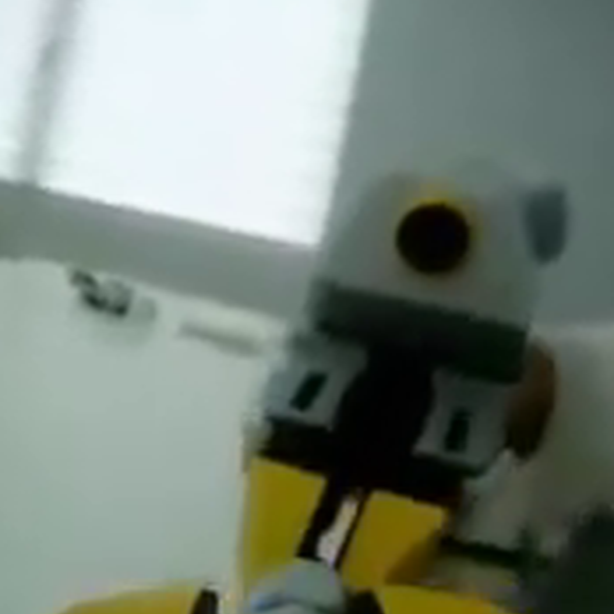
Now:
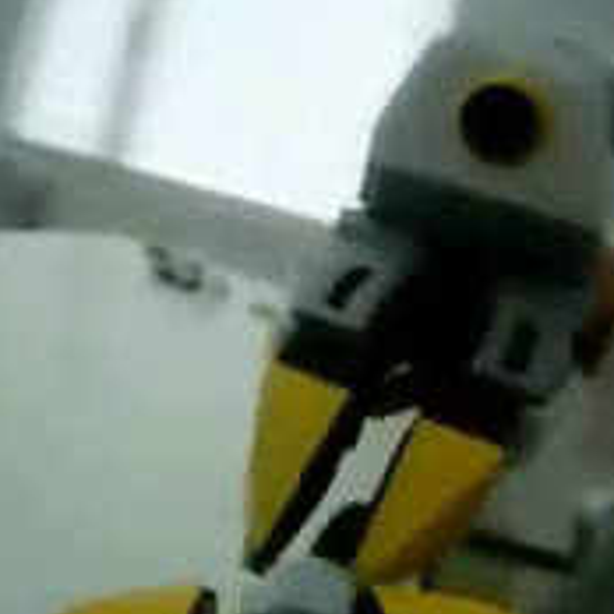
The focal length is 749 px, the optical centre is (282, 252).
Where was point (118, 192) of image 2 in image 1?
[38, 215]
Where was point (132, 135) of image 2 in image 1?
[49, 157]
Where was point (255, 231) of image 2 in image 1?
[177, 245]
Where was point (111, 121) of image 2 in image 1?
[27, 144]
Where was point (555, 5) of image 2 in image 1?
[468, 6]
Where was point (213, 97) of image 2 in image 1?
[129, 114]
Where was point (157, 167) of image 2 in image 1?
[75, 188]
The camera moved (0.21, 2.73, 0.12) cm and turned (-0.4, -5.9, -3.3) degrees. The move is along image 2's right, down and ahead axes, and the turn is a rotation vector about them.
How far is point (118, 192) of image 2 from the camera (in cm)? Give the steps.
In image 1: (38, 215)
Lens distortion: too large to triangulate
Depth by eye ≈ 267.6 cm
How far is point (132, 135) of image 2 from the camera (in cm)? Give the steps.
In image 1: (49, 157)
Lens distortion: too large to triangulate
Depth by eye ≈ 265.3 cm
